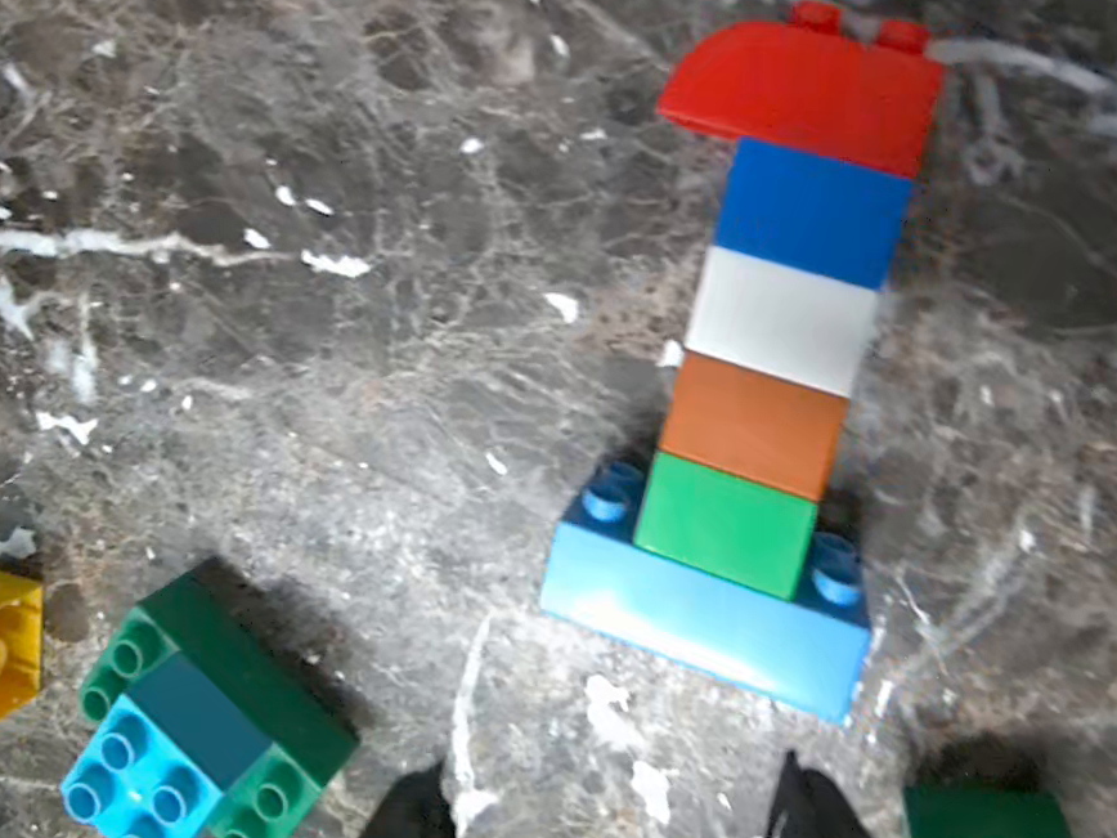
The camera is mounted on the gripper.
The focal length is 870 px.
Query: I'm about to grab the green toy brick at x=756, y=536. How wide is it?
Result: 1.8 centimeters
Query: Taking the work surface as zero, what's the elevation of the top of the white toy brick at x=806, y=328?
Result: 3.2 centimeters
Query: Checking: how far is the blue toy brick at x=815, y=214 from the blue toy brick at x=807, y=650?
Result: 7.7 centimeters
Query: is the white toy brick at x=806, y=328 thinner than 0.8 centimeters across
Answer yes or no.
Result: no
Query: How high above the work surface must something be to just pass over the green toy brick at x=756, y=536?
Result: 3.2 centimeters
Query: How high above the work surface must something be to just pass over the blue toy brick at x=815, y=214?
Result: 3.2 centimeters
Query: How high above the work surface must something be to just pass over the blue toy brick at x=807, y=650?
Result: 3.2 centimeters
